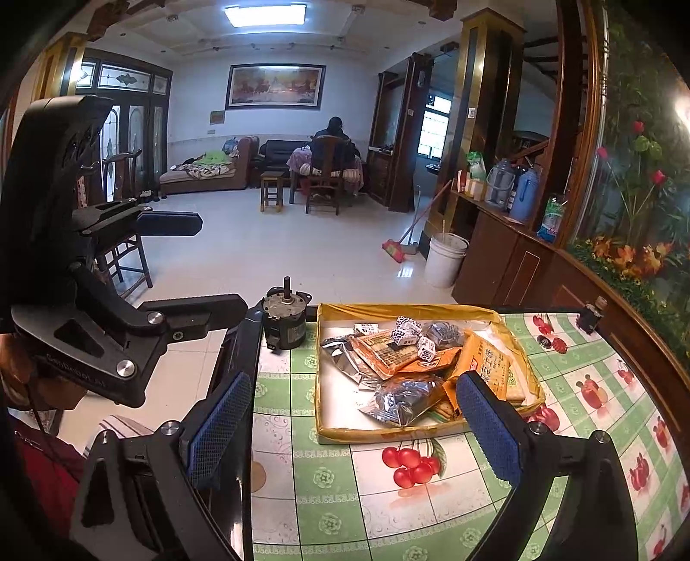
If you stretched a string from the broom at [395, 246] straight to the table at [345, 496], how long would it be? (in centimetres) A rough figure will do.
237 cm.
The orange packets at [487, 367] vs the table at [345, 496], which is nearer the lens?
The table.
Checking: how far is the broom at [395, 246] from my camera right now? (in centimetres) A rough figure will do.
243 cm.
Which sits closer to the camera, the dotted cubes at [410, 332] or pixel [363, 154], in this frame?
The dotted cubes at [410, 332].
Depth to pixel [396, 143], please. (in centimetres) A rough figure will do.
337 cm.
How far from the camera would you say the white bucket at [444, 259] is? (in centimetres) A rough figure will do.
193 cm.
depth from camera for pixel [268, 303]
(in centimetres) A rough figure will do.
33 cm.
